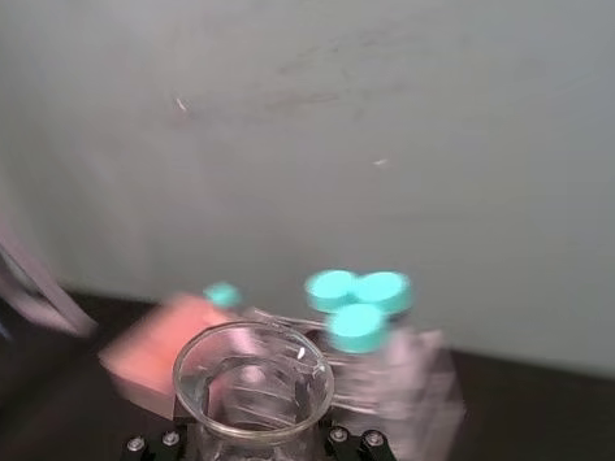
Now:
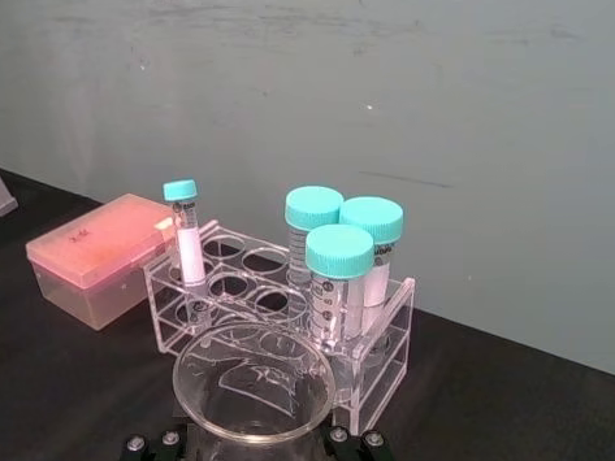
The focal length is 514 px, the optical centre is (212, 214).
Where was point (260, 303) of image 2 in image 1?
hidden
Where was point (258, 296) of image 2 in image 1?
hidden
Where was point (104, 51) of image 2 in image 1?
[138, 163]
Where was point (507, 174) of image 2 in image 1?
[526, 193]
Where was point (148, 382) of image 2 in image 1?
out of view
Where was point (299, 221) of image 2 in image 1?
[324, 306]
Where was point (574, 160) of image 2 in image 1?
[583, 167]
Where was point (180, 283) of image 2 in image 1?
hidden
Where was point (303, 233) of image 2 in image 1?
[330, 314]
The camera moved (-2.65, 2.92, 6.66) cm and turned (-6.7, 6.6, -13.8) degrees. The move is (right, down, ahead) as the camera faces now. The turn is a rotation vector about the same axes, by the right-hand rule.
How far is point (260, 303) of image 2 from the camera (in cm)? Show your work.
In image 1: hidden, so can't triangulate
Depth by eye: about 39.6 cm
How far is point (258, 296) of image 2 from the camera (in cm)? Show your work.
In image 1: hidden, so can't triangulate
Depth by eye: about 38.7 cm
